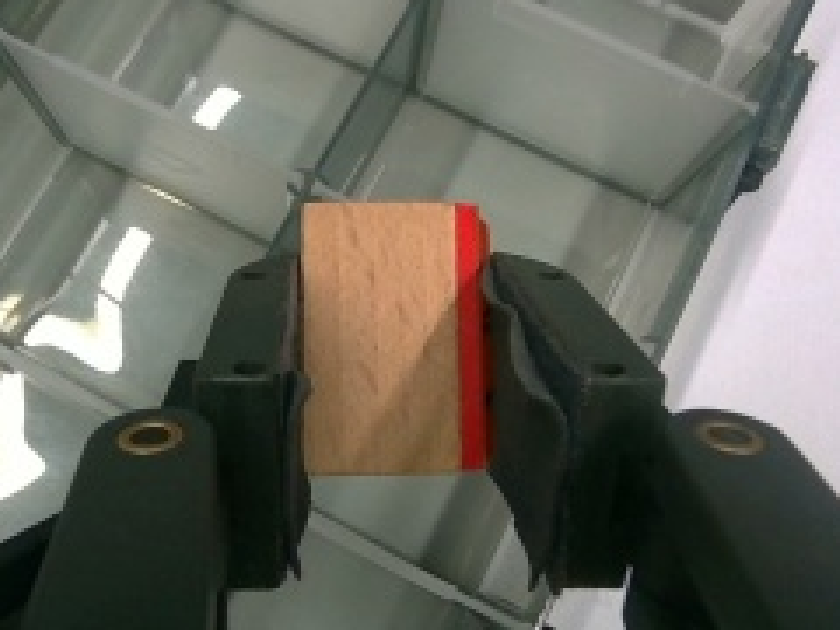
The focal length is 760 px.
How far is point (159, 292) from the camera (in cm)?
16.6
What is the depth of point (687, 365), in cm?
16.4
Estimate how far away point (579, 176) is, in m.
0.173
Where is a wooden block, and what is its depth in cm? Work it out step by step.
Pixel: (390, 253)
Edges: (395, 204), (395, 474)
Size in the image = 474 - 204 = 270 px
True size ≈ 3.2 cm
Depth = focal length * true size / size in the image = 760 * 3.2 / 270 = 9.0 cm
